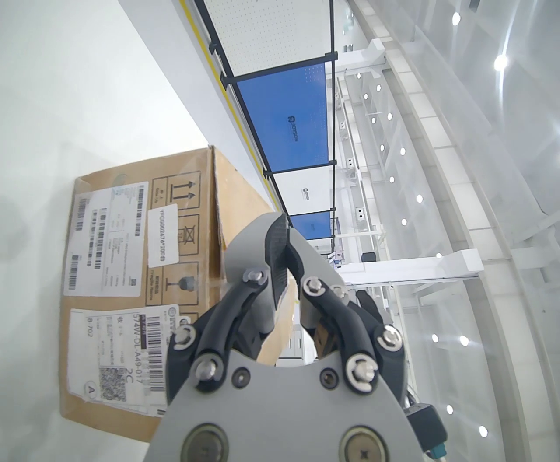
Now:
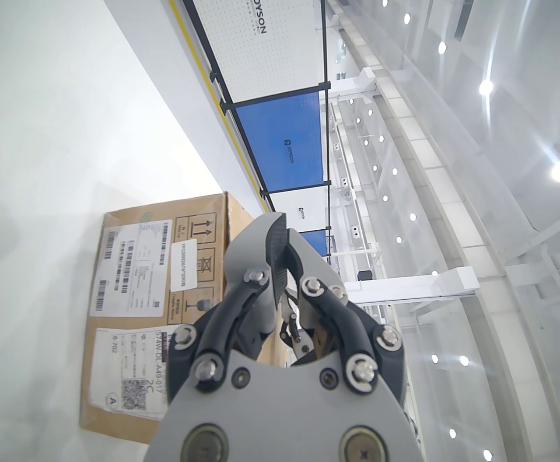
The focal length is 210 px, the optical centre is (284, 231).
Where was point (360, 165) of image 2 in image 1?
[367, 145]
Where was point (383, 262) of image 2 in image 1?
[387, 244]
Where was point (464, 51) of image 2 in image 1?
[479, 23]
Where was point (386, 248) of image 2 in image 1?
[390, 230]
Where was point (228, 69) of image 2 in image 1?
[228, 40]
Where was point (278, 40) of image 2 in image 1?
[281, 7]
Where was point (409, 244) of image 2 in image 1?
[414, 226]
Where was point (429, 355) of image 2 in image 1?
[429, 335]
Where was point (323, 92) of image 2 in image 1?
[329, 64]
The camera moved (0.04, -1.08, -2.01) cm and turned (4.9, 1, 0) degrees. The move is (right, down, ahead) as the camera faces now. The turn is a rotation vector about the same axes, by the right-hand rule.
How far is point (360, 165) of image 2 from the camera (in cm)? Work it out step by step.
Same point in image 1: (367, 145)
Lens distortion: small
Corrected for the turn = (367, 145) rotated by (-4.9, -1, 0) degrees = (360, 166)
Parallax in y = 166 - 165 = 1 px, too small to triangulate
Estimated depth ≈ 670.6 cm
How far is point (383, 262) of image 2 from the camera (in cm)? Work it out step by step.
Same point in image 1: (387, 244)
Lens distortion: small
Corrected for the turn = (387, 244) rotated by (-4.9, -1, 0) degrees = (383, 262)
Parallax in x = 383 - 383 = 0 px, too small to triangulate
Estimated depth ≈ 623.5 cm
